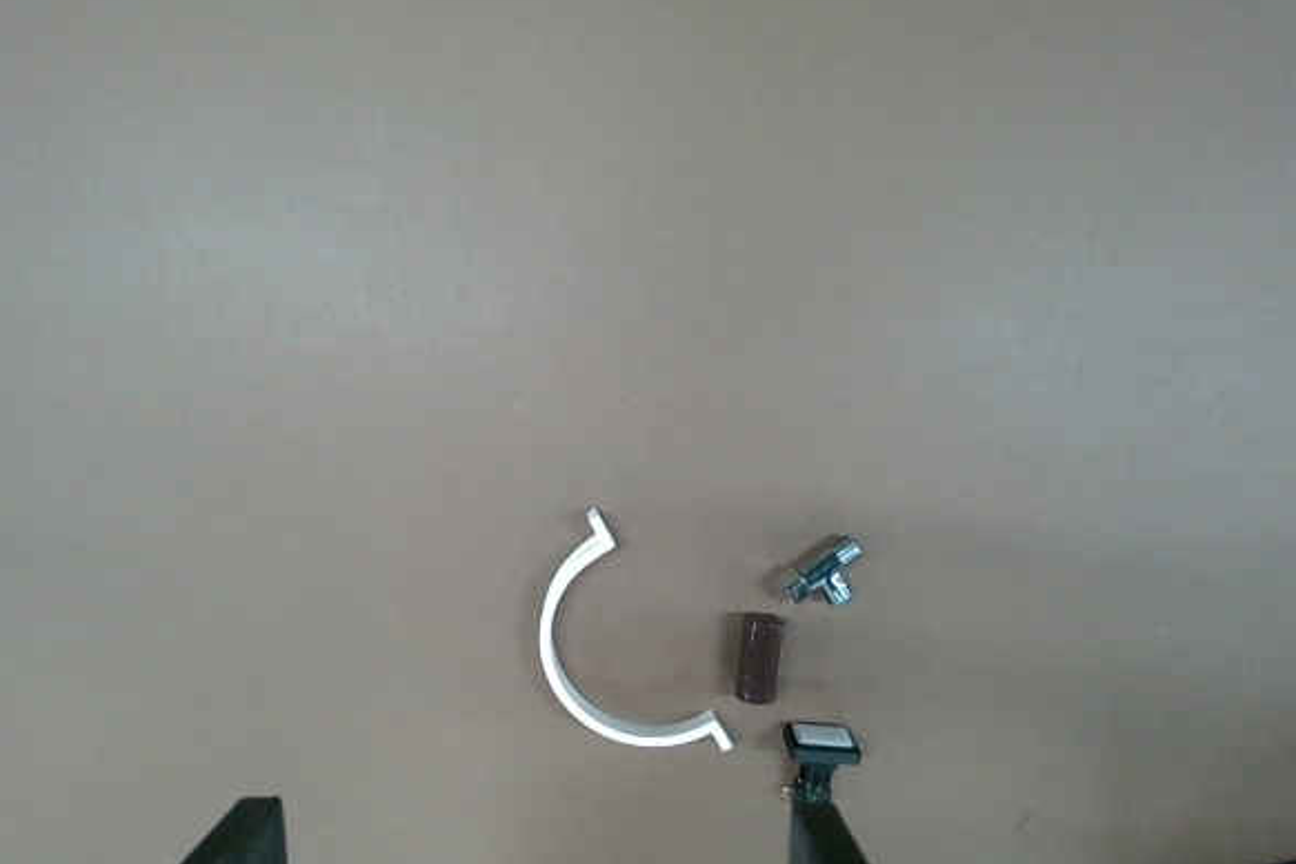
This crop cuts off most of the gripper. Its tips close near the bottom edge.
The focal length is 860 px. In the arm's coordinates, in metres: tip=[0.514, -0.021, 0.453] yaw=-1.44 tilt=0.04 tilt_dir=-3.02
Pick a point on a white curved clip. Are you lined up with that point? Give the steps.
White curved clip: at (596, 547)
Spot straight below the gripper: (578, 527)
Offset right in the picture ≈ 0.014 m
Offset up in the picture ≈ -0.012 m
Picture right, in the arm's axes = (cos(yaw), sin(yaw)) = (cos(-1.44), sin(-1.44)) = (0.130, -0.991)
Picture up, in the arm's axes = (-sin(yaw), cos(yaw)) = (0.991, 0.130)
Move = offset right · picture right + offset up · picture up = 0.014 · (0.130, -0.991) + (-0.012) · (0.991, 0.130) = (-0.010, -0.015) m
New position = tip + move = (0.514, -0.021) + (-0.010, -0.015) = (0.504, -0.036) m
Length of the move = √((-0.010)² + (-0.015)²) = 0.018 m
Lined up (within 0.02 m)? 0.018 < 0.02, so yes
